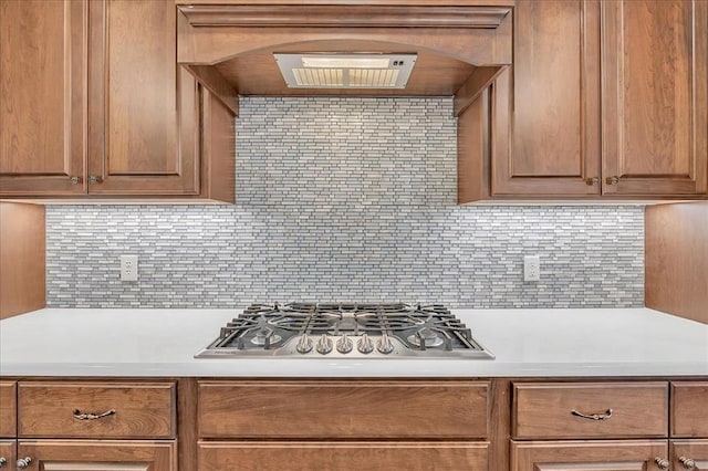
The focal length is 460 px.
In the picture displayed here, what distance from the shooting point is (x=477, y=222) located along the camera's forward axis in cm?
181

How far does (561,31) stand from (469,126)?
392 millimetres

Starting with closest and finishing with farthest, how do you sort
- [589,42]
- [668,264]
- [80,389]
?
1. [80,389]
2. [589,42]
3. [668,264]

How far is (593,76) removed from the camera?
1.42 metres

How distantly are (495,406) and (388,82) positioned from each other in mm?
1099

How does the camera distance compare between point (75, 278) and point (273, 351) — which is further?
point (75, 278)

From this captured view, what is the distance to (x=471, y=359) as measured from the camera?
116cm

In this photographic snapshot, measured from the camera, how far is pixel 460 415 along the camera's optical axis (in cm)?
115

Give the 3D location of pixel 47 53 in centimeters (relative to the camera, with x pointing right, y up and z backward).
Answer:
(-95, 56, -142)

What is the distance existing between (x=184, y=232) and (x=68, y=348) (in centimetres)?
64

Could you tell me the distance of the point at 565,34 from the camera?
1.42m

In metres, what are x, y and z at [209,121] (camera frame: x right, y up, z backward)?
(-0.46, 0.36, -1.46)

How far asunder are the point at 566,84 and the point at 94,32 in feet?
4.83

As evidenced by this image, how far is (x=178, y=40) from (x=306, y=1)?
14.4 inches

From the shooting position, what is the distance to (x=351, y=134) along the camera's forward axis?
70.9 inches

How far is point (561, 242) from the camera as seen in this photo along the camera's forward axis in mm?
1808

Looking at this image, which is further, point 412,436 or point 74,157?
point 74,157

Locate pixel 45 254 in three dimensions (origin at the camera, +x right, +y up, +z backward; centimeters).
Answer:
(-120, -8, -179)

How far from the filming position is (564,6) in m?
1.42

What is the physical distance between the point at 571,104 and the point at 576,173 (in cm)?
21

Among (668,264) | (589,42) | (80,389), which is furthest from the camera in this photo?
(668,264)

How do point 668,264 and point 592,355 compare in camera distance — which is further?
point 668,264

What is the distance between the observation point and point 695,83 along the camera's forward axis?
4.68ft
